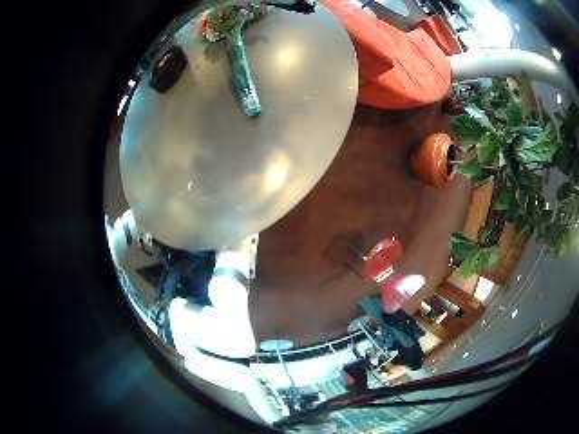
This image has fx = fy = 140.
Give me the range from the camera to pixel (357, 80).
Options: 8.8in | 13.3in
13.3in
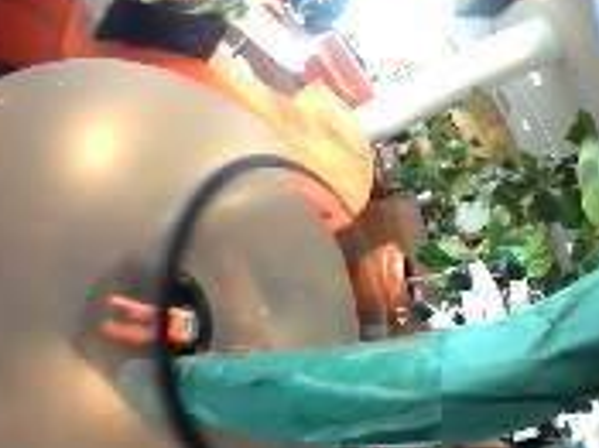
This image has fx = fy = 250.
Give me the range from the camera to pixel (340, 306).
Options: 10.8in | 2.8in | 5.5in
5.5in
